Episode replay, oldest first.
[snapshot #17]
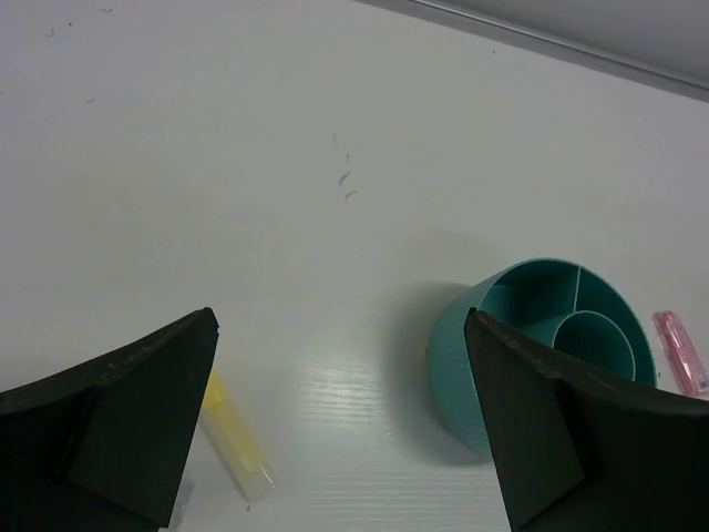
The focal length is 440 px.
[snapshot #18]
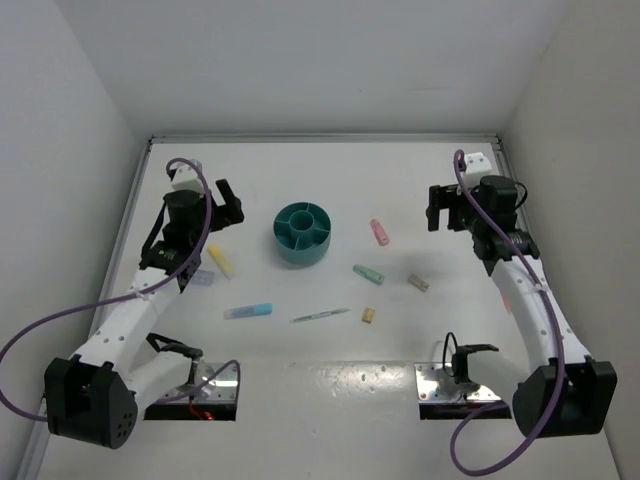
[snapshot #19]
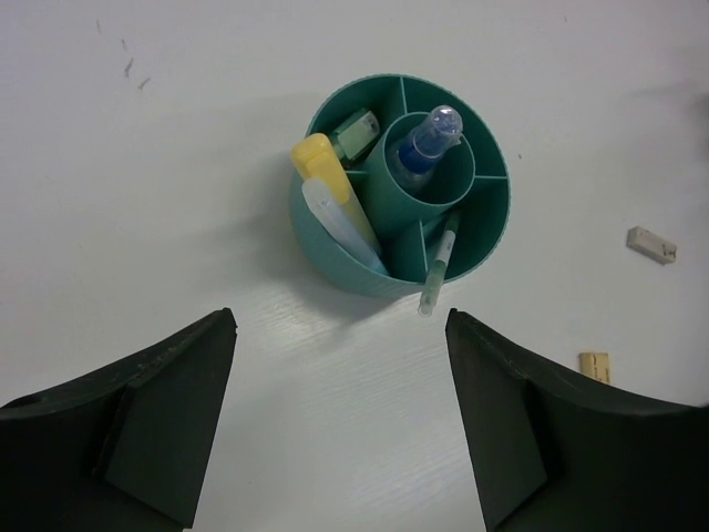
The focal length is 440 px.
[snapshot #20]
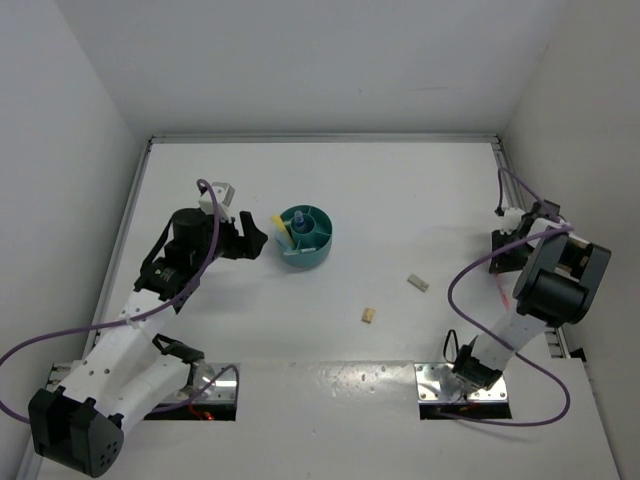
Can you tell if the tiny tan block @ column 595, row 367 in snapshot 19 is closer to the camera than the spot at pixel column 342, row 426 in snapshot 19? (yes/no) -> No
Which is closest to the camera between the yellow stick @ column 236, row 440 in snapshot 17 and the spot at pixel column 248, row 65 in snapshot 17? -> The yellow stick @ column 236, row 440 in snapshot 17
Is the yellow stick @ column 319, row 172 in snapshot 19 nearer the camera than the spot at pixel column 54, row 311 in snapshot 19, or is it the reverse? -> The yellow stick @ column 319, row 172 in snapshot 19
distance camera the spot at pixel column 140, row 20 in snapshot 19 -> 35.3 centimetres
